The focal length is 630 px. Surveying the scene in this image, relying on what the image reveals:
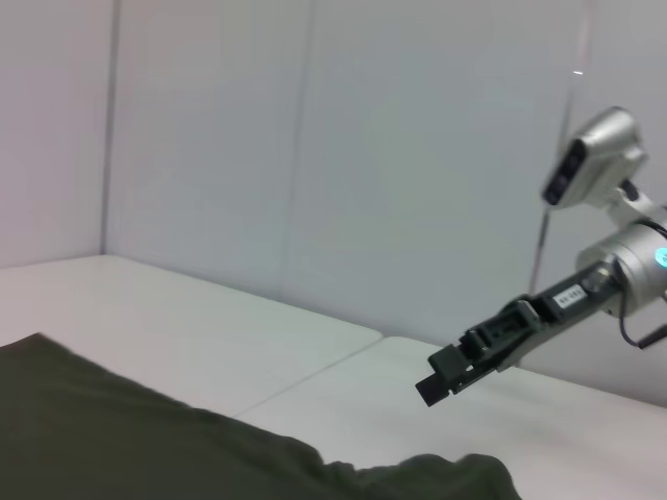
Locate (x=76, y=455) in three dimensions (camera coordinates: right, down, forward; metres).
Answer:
(-0.199, 0.161, 0.511)

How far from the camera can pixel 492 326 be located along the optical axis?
50.3 cm

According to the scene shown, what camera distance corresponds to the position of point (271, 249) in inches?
40.48

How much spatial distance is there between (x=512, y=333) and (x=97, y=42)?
0.903 m

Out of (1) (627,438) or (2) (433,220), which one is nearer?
(1) (627,438)

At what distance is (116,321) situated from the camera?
2.752ft

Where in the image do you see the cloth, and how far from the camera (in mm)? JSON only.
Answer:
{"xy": [104, 427], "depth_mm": 560}

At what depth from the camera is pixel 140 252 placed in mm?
1153

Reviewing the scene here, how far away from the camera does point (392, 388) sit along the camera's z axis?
0.726 metres

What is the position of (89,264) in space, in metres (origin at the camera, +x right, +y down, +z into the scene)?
(-0.409, 0.017, 1.100)

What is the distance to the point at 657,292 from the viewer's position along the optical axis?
1.686 feet

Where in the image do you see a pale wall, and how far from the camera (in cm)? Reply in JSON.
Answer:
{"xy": [312, 157], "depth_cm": 96.5}

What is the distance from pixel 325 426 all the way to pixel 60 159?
2.339 ft

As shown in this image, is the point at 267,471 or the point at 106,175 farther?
the point at 106,175

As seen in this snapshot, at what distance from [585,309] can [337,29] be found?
579 mm

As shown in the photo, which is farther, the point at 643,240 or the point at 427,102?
the point at 427,102

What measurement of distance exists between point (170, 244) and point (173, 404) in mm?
550

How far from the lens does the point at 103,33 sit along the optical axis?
1.097 m

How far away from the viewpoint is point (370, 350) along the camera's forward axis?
2.766 feet
